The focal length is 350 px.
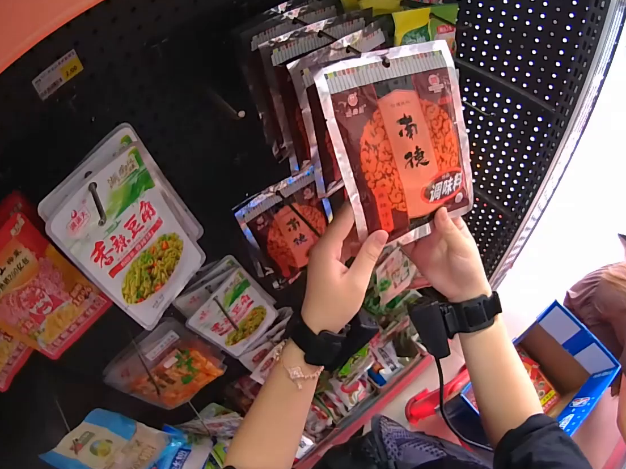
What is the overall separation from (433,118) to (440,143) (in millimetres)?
23

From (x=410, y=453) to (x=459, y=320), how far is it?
0.204 meters

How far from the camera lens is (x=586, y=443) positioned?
969mm

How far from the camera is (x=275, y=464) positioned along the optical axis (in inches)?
11.67

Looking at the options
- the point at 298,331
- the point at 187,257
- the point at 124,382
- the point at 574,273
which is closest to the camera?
the point at 298,331

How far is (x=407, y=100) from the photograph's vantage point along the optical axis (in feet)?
0.903

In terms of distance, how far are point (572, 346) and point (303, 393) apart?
673mm

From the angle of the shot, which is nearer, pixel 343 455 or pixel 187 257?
pixel 187 257

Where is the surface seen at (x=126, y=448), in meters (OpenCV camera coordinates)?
(-0.277, 0.296, 0.378)

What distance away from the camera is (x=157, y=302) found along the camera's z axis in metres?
0.314

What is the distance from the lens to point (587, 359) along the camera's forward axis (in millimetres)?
575

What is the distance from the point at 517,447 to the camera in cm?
25.7

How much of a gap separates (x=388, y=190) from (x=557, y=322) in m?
1.116

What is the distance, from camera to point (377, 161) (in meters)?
0.281

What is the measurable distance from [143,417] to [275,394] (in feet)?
2.803

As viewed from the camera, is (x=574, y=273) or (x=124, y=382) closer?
(x=124, y=382)

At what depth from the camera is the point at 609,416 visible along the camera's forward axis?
85.4cm

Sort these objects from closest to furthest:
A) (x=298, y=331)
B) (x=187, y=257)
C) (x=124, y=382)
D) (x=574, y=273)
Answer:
(x=298, y=331) < (x=187, y=257) < (x=124, y=382) < (x=574, y=273)

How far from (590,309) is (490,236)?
0.548m

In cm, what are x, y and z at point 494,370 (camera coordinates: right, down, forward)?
(18.6, 14.1, 30.7)

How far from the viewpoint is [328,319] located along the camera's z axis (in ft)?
0.949

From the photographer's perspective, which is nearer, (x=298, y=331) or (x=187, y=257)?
(x=298, y=331)

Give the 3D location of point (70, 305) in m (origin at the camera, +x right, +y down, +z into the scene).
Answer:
(-0.255, 0.068, 0.294)
